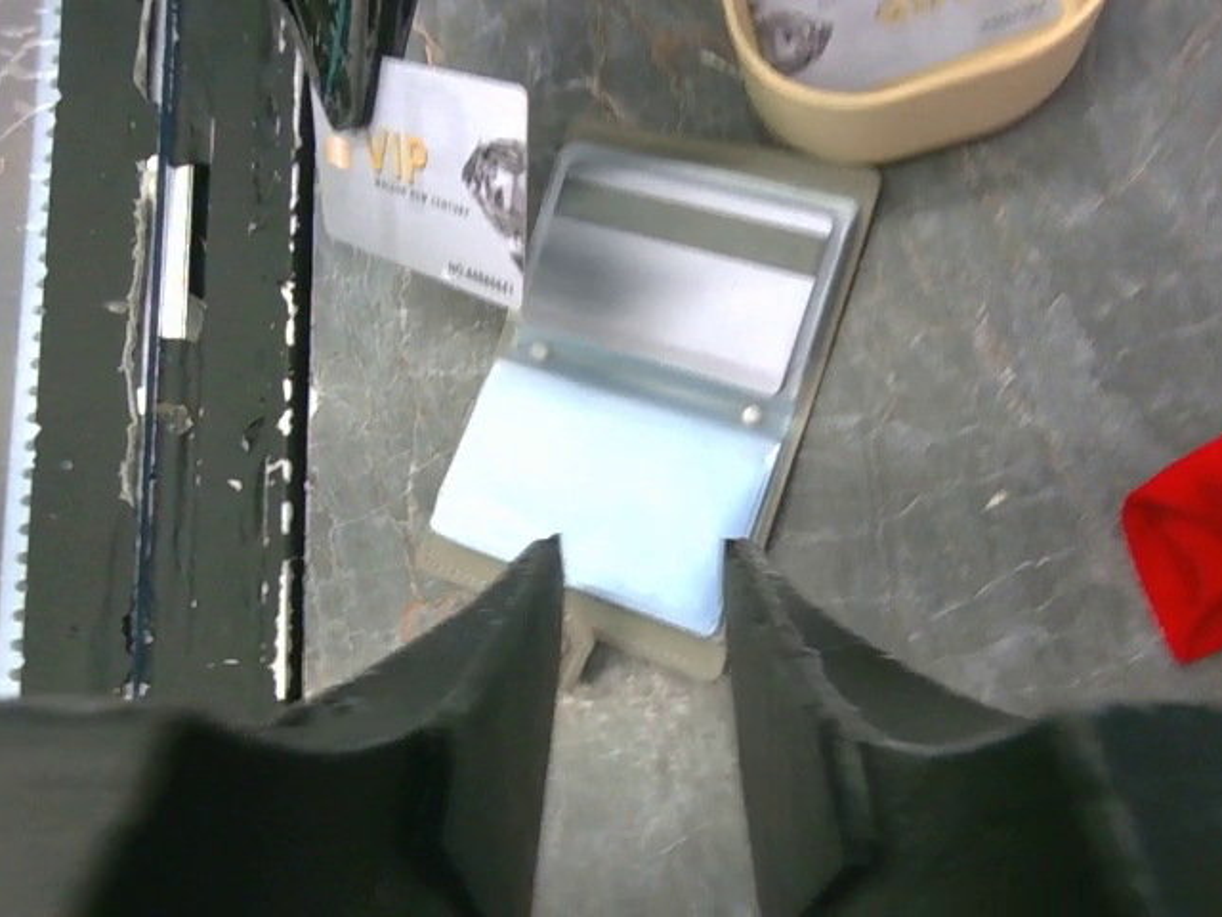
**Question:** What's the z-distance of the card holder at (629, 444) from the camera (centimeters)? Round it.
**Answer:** around 25 centimeters

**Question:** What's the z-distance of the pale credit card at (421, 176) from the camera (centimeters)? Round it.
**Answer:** around 21 centimeters

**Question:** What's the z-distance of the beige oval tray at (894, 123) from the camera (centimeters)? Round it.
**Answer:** around 22 centimeters

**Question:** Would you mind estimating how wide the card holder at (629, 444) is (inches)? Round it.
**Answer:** around 4 inches

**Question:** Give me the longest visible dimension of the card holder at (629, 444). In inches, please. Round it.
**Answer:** around 6 inches

